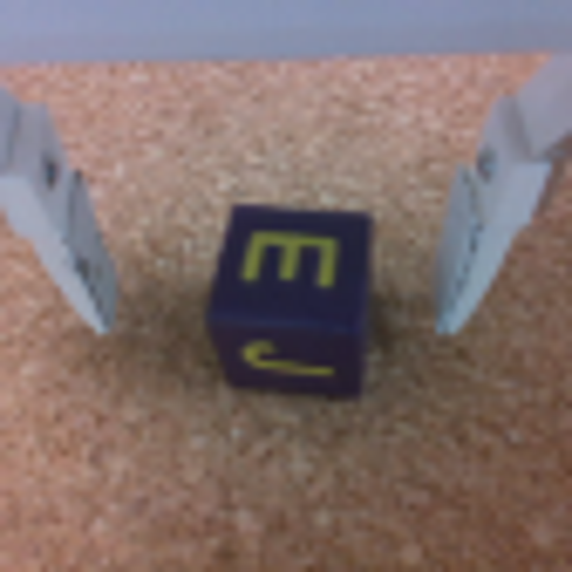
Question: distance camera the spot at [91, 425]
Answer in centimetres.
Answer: 18.7

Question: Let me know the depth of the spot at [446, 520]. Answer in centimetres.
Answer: 16.8

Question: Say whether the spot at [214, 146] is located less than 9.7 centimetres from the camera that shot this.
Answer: No

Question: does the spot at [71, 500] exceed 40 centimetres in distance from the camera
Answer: No

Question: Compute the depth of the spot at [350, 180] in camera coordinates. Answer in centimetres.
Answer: 22.8

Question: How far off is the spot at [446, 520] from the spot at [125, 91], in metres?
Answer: 0.181

